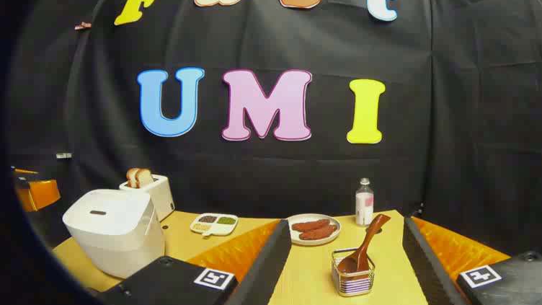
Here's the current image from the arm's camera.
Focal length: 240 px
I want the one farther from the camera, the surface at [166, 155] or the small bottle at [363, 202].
The surface at [166, 155].
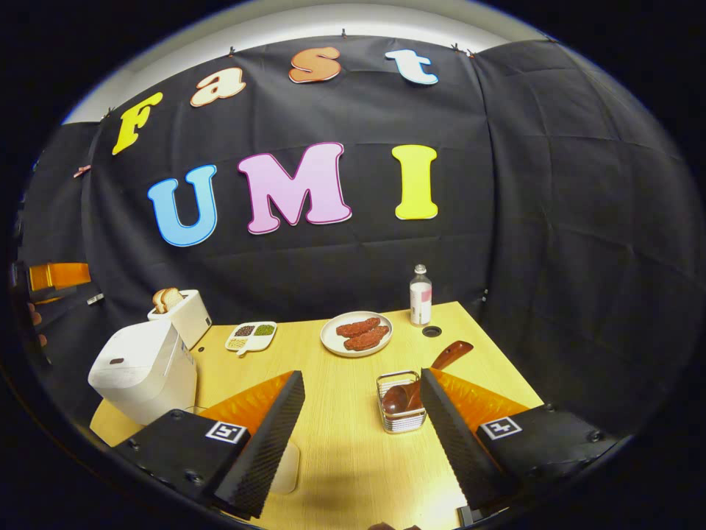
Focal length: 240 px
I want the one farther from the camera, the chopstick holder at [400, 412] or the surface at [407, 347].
The surface at [407, 347].
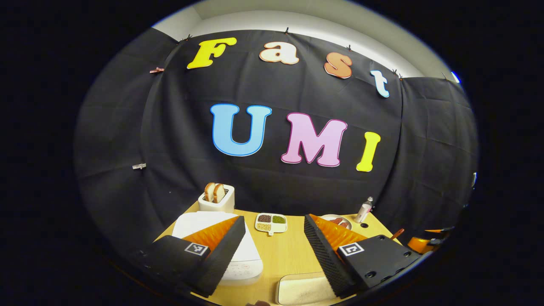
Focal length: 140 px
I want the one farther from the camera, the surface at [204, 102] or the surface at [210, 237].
The surface at [204, 102].
